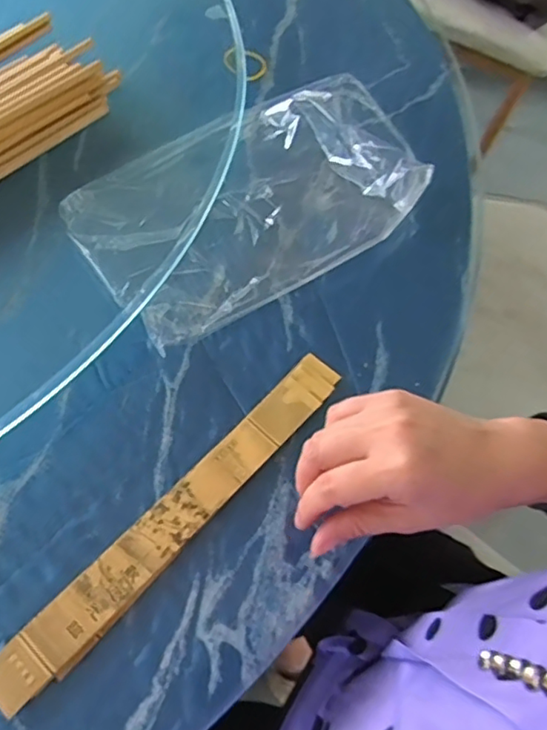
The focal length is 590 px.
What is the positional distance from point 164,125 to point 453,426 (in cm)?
37.9

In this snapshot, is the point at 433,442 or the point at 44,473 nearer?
the point at 433,442

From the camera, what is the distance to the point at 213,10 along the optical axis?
0.587 metres

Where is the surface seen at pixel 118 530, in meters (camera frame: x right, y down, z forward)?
(-0.100, 0.106, 0.377)

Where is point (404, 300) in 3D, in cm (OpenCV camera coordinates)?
(10.8, -5.3, 48.8)

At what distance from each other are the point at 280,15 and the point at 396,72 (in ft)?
0.475

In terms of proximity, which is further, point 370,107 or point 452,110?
point 452,110

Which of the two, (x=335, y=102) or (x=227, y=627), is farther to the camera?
(x=335, y=102)

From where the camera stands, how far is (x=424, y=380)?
45.3 cm

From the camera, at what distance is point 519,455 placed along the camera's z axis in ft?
1.097

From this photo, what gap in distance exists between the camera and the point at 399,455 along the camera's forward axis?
29.9 centimetres

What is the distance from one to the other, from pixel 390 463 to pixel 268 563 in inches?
4.97

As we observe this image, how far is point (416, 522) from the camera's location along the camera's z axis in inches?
12.82

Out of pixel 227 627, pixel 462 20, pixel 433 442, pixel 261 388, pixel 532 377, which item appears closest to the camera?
pixel 433 442

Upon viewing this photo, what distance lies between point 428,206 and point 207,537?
0.345 m

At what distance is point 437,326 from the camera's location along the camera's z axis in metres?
0.480

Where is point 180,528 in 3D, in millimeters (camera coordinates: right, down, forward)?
(-59, 104, 372)

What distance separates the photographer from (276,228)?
505mm

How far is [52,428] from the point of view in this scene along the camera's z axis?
0.406m

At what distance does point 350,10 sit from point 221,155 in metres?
0.285

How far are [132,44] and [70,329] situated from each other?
1.112ft

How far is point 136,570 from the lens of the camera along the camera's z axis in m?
0.358

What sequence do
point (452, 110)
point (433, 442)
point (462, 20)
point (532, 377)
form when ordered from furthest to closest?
point (462, 20) > point (532, 377) > point (452, 110) > point (433, 442)
